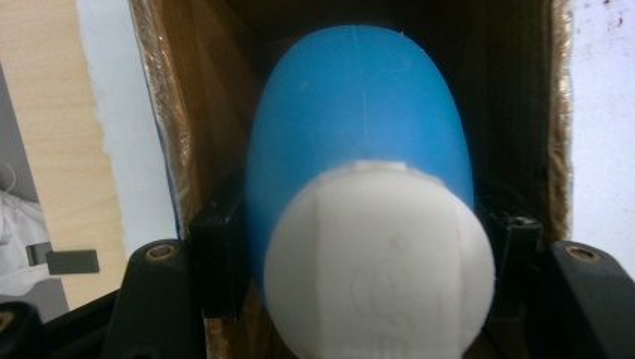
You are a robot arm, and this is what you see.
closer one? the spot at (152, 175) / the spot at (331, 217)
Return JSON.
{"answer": "spot at (331, 217)"}
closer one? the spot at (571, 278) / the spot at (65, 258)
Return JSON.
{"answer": "spot at (571, 278)"}
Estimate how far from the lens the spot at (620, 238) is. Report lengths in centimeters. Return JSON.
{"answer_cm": 24.3}
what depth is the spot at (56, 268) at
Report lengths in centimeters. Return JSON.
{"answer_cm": 27.7}
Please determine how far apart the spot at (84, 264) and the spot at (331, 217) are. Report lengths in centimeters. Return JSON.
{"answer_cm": 30.2}
